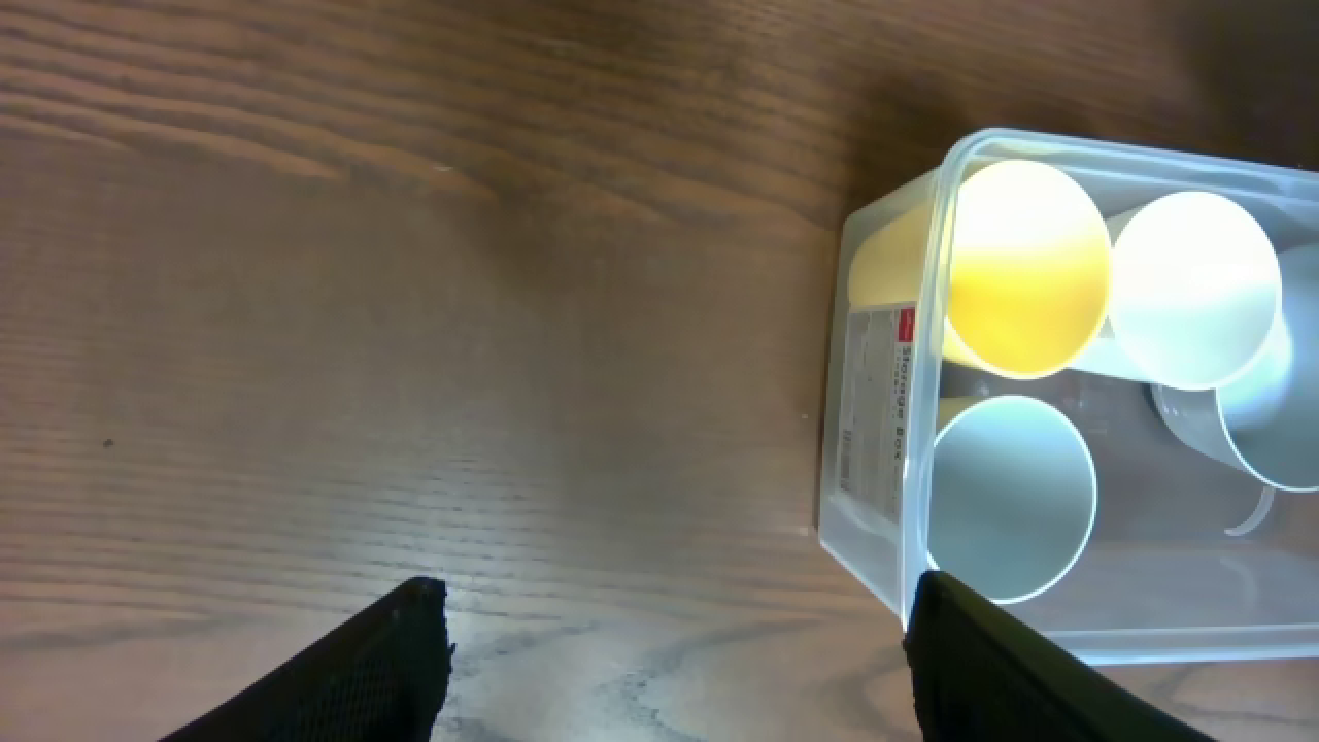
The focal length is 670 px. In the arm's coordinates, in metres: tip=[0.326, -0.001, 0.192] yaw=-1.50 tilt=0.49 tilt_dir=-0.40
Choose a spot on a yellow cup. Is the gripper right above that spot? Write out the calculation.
Yellow cup: at (1027, 285)
Where the gripper would land: (561, 447)
Error right in the picture ≈ 0.171 m
Error up in the picture ≈ 0.068 m
Picture right, in the arm's axes = (cos(yaw), sin(yaw)) = (cos(-1.50), sin(-1.50)) = (0.071, -0.997)
Picture up, in the arm's axes = (-sin(yaw), cos(yaw)) = (0.997, 0.071)
Move = error right × picture right + error up × picture up = 0.171 × (0.071, -0.997) + 0.068 × (0.997, 0.071) = (0.080, -0.166) m
Goal = tip + move = (0.326, -0.001) + (0.080, -0.166) = (0.406, -0.167) m
Length of the move = √(0.080² + (-0.166)²) = 0.184 m
Lined up (within 0.02 m)? 0.184 ≥ 0.02, so no
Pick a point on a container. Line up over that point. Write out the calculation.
Container: at (1188, 588)
Where the gripper would land: (561, 447)
Error right in the picture ≈ 0.353 m
Error up in the picture ≈ -0.088 m
Picture right, in the arm's axes = (cos(yaw), sin(yaw)) = (cos(-1.50), sin(-1.50)) = (0.071, -0.997)
Picture up, in the arm's axes = (-sin(yaw), cos(yaw)) = (0.997, 0.071)
Move = error right × picture right + error up × picture up = 0.353 × (0.071, -0.997) + (-0.088) × (0.997, 0.071) = (-0.063, -0.358) m
Goal = tip + move = (0.326, -0.001) + (-0.063, -0.358) = (0.263, -0.359) m
Length of the move = √((-0.063)² + (-0.358)²) = 0.364 m
Already lined up (within 0.02 m)? 0.364 ≥ 0.02, so no
